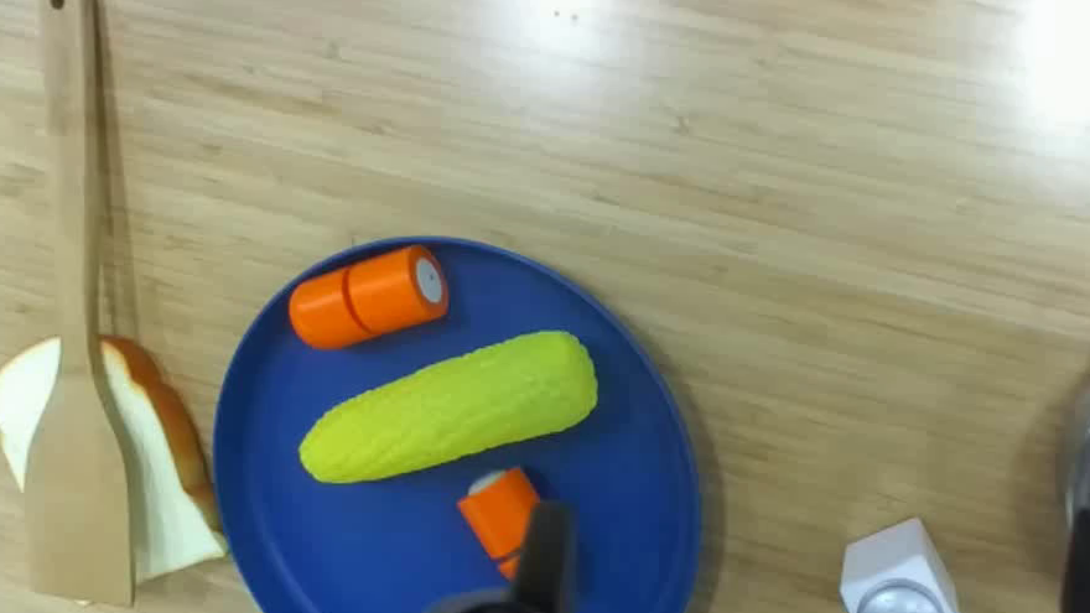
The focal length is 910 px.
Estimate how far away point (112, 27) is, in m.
0.420
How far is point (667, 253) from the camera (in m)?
0.390
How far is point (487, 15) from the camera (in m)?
0.381
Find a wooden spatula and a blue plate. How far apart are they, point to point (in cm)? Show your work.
Wooden spatula: pixel (78, 489), depth ≈ 44.8 cm
Blue plate: pixel (353, 551), depth ≈ 46.1 cm
Difference across the image ≈ 13.5 cm
Depth difference = 46.1 - 44.8 = 1.3 cm
Distance = sqrt(difference across the image^2 + depth difference^2) = sqrt(13.5^2 + 1.3^2) = 13.6 cm
